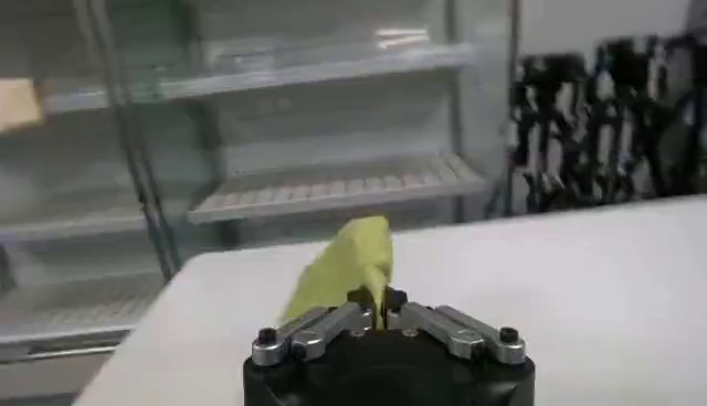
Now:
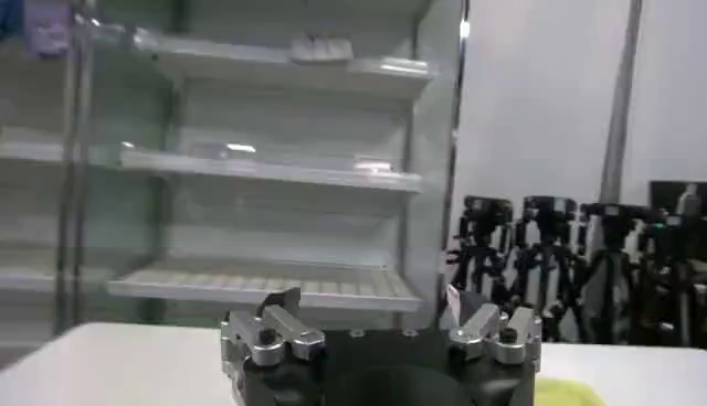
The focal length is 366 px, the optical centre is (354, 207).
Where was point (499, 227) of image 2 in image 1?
[568, 85]
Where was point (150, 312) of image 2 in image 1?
[228, 231]
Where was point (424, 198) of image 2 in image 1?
[478, 67]
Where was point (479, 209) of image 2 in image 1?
[541, 69]
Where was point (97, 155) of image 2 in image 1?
[137, 92]
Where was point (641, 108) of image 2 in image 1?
out of view
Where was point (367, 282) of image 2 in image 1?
[427, 170]
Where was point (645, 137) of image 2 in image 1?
out of view
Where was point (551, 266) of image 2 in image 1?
[626, 118]
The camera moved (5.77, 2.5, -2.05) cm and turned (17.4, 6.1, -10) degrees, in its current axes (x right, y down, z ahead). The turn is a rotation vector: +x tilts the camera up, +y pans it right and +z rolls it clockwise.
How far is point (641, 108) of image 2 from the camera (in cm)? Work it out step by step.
Same point in image 1: out of view, so can't triangulate
Depth: about 181.1 cm
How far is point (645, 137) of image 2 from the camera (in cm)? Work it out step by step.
Same point in image 1: out of view, so can't triangulate
Depth: about 182.1 cm
